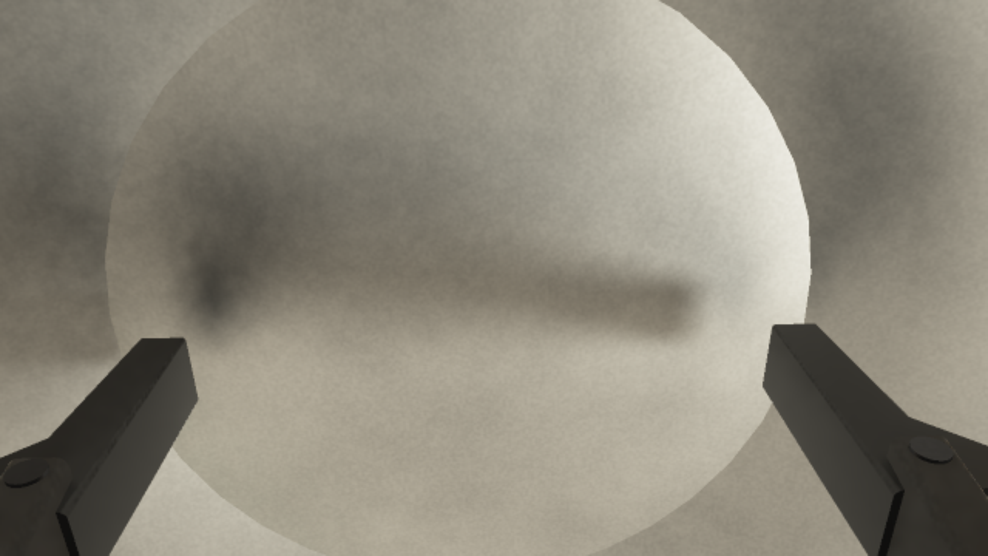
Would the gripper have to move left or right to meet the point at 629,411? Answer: right
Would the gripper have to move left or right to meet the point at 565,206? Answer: right
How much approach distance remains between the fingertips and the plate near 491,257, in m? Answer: around 0.012 m
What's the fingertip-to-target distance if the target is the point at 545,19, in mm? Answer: around 54 mm
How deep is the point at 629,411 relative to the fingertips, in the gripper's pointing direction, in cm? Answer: around 1.2 cm
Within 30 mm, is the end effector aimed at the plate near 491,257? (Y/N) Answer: Y
